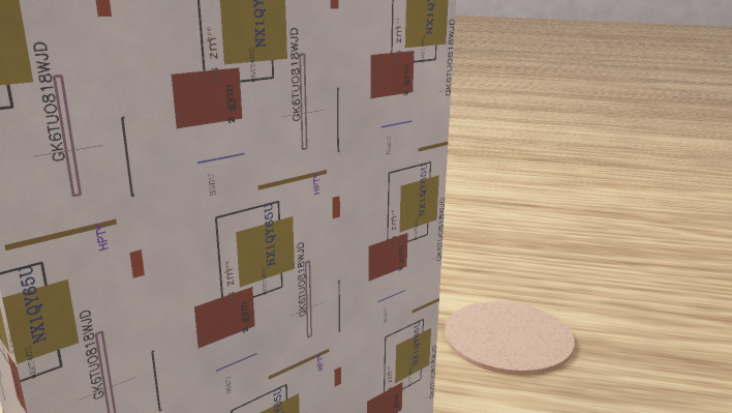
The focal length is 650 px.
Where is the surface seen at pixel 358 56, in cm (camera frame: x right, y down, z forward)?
(-0.3, -6.3, 27.1)

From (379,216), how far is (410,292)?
5.3 centimetres

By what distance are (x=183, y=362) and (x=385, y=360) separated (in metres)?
0.118

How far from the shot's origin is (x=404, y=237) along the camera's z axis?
1.056 ft

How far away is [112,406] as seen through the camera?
241mm

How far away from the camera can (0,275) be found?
20.4 centimetres

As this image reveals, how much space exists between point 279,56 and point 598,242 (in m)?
0.518

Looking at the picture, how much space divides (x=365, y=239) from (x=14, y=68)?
0.161 m

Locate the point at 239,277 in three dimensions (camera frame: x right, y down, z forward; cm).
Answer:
(-5.1, 2.9, 26.3)

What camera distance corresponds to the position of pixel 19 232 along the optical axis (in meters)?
0.204

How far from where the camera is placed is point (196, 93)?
229 mm

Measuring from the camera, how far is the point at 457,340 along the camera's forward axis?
49.0cm

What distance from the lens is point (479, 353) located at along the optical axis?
47.3 cm

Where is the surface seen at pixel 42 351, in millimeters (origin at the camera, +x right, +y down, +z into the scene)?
(-107, 48, 219)

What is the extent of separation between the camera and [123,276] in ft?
0.755

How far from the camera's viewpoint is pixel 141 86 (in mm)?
216

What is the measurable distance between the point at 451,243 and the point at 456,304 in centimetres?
12.8
